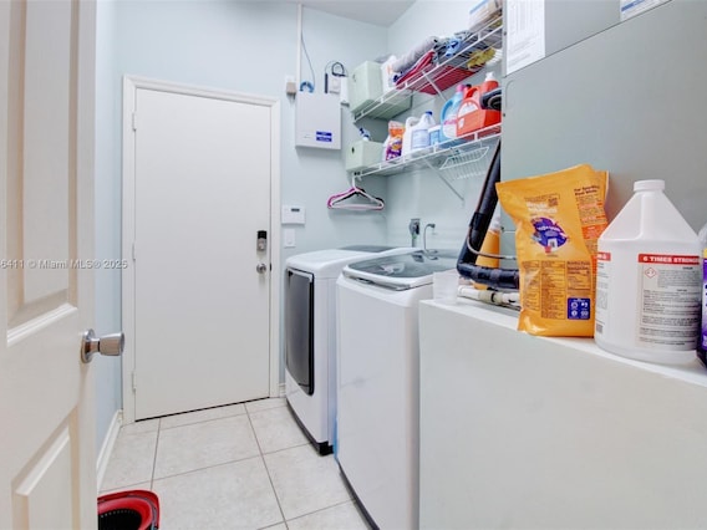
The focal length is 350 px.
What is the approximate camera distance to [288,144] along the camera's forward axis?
2.72 meters

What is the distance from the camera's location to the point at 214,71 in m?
2.52

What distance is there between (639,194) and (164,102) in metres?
2.69

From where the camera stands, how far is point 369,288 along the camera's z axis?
140 centimetres

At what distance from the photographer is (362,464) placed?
1.45 metres

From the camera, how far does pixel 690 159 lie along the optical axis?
24.3 inches

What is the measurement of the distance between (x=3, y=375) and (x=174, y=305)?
7.12 feet

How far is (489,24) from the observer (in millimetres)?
1499

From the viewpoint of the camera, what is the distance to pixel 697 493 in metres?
0.44

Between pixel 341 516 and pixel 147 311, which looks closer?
pixel 341 516

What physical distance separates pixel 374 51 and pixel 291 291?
2.13 meters

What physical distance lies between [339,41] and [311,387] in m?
2.61

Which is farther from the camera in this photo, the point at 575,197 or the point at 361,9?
the point at 361,9

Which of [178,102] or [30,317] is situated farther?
[178,102]

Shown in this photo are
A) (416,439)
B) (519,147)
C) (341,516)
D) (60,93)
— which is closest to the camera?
(60,93)

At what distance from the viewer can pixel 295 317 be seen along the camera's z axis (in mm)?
2210

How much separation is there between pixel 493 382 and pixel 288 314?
1789 millimetres

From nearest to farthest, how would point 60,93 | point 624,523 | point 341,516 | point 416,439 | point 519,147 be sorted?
1. point 624,523
2. point 60,93
3. point 519,147
4. point 416,439
5. point 341,516

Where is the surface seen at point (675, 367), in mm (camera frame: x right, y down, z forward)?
(461, 147, 490)

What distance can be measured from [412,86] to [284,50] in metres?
1.18

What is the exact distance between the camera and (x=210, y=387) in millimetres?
2550

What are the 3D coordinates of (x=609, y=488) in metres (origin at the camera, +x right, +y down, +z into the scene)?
(0.40, 0.35, 0.54)

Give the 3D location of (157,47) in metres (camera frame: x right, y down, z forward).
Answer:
(-1.29, -1.44, 2.39)
